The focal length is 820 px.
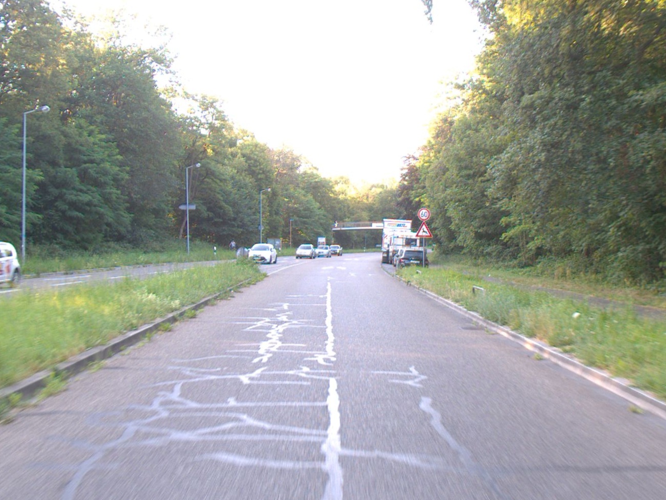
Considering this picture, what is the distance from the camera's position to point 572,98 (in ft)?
66.6

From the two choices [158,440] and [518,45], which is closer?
[158,440]

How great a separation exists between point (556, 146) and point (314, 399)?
11829mm

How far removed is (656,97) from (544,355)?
6859 millimetres

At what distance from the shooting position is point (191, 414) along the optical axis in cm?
760

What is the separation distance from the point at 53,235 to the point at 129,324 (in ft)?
145

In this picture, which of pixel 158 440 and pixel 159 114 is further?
pixel 159 114

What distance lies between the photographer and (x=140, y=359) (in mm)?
11190

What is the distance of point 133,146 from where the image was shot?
2613 inches

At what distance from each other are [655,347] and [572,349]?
5.71ft

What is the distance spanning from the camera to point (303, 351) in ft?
40.0

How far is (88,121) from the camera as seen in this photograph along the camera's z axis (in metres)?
65.4

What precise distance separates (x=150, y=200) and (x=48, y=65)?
21731mm

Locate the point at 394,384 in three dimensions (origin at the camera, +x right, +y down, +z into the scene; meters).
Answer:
(0.69, 1.43, 9.22)

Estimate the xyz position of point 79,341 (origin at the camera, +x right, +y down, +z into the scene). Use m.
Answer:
(-3.35, 1.15, 11.02)

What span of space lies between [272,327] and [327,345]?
286 centimetres

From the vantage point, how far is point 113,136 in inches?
2592

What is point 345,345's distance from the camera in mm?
12770

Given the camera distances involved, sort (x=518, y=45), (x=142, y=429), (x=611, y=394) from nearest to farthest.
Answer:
1. (x=142, y=429)
2. (x=611, y=394)
3. (x=518, y=45)

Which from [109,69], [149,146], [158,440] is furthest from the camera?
[149,146]

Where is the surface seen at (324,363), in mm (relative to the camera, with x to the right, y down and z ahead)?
(-108, 1431, 10915)

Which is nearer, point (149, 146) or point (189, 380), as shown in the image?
point (189, 380)

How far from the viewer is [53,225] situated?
54.2 meters
